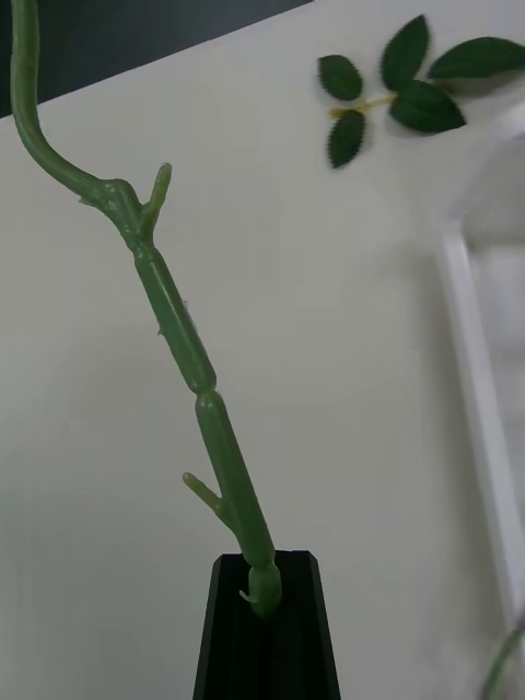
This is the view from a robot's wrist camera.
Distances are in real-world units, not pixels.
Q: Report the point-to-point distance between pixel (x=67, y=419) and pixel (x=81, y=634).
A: 218 millimeters.
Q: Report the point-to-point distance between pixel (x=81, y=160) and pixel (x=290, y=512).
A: 411 millimeters.
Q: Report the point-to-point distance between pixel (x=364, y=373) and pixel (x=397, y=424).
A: 46 millimeters.
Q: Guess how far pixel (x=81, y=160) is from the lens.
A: 453 millimeters.
